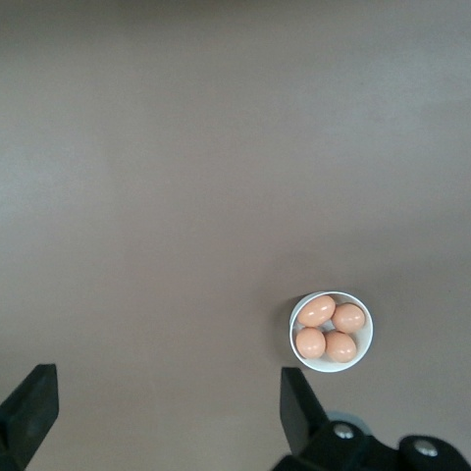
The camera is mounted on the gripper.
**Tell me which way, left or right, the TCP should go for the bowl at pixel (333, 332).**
right

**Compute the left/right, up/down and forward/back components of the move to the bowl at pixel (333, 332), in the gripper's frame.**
right by 21.2 cm, then down by 12.3 cm, then forward by 37.4 cm

